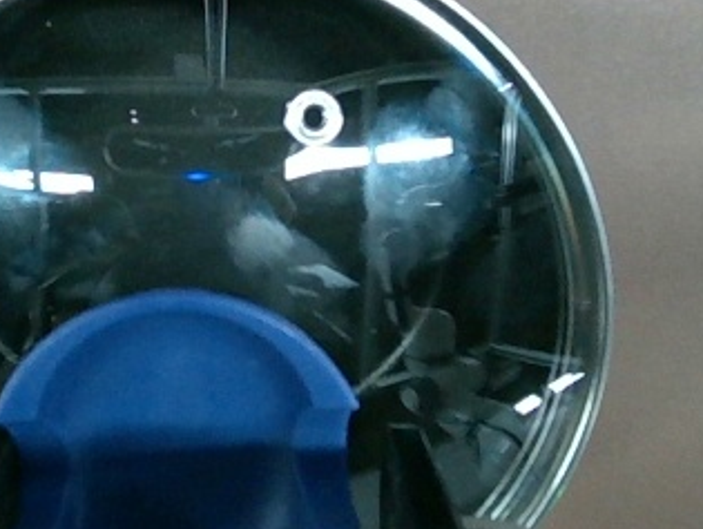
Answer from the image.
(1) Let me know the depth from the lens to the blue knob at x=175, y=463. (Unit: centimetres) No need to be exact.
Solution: 14 centimetres
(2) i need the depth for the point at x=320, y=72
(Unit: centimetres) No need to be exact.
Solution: 19 centimetres
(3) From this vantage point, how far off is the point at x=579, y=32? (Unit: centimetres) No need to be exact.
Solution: 25 centimetres
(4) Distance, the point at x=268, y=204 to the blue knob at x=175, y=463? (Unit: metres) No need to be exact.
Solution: 0.07 metres
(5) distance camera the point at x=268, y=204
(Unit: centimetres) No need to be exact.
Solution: 20 centimetres
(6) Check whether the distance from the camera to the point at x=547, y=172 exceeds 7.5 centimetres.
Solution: Yes
